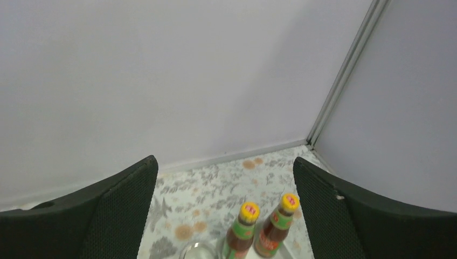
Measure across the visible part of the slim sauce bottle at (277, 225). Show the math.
True span ≈ 4.6 cm
Edge pixels: (266, 219), (288, 231)
Apparent span = √((288 − 266)² + (231 − 219)²) = 25 px
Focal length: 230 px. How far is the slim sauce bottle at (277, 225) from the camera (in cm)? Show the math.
Distance from the camera = focal length × true span / apparent span = 230 × 4.6 / 25 = 42.3 cm
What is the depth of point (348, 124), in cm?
75.5
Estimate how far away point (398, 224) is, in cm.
5.9
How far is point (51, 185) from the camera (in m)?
0.560
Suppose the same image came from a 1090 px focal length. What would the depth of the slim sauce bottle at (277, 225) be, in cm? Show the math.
Distance from the camera = focal length × true span / apparent span = 1090 × 4.6 / 25 = 200.6 cm
